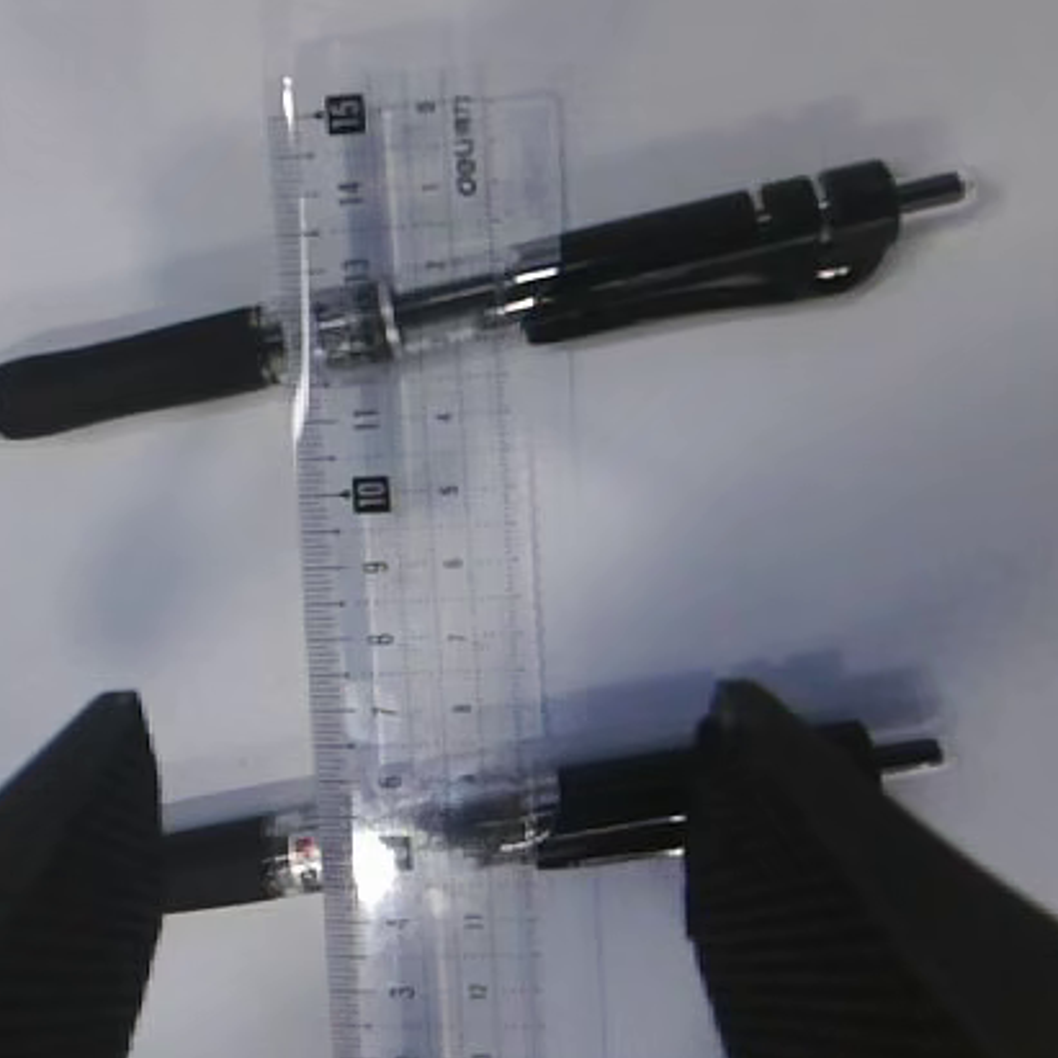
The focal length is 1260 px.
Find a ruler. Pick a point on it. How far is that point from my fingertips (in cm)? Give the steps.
Where the fingertips would meet: pixel (415, 724), depth ~ 12.1 cm
Ruler: pixel (413, 178), depth ~ 17.5 cm
Ahead = object depth - fingertip depth = 17.5 - 12.1 = 5.4 cm
Right of the fingertips ~ -0.1 cm
Down from the fingertips ~ -6.4 cm
Total distance = sqrt(ahead**2 + right**2 + down**2) = sqrt(5.4**2 + (-0.1)**2 + (-6.4)**2) = 8.4 cm
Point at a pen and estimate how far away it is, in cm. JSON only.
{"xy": [801, 238], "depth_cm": 16.2}
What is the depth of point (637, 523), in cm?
17.7
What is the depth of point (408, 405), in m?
0.178
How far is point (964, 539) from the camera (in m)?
0.172
